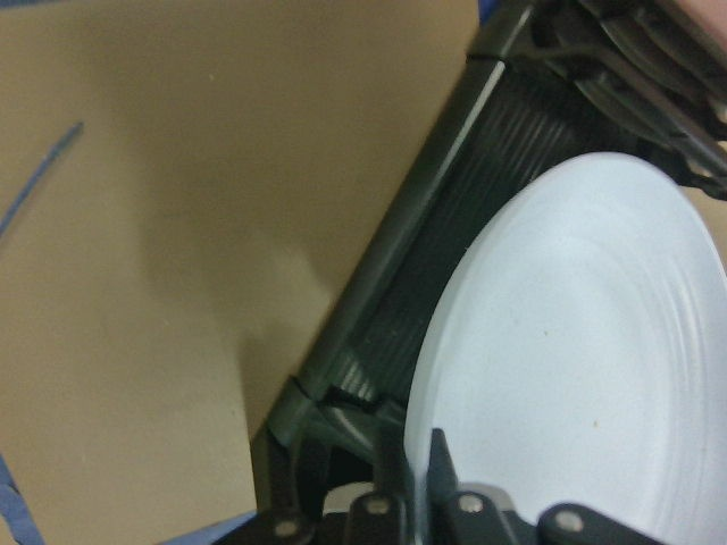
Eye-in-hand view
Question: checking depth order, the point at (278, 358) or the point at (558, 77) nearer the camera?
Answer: The point at (558, 77) is nearer the lens.

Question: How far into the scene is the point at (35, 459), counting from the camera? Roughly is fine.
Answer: 213 mm.

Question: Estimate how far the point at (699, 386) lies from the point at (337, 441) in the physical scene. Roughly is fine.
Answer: It comes to 154 mm.

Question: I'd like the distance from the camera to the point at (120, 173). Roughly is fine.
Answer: Looks like 195 mm.

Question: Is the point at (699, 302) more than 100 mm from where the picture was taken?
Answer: Yes.

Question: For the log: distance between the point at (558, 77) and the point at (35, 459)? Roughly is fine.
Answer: Looks like 255 mm.

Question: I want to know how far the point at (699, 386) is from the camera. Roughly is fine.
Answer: Close to 221 mm.

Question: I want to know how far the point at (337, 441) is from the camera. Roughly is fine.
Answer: That's 220 mm.

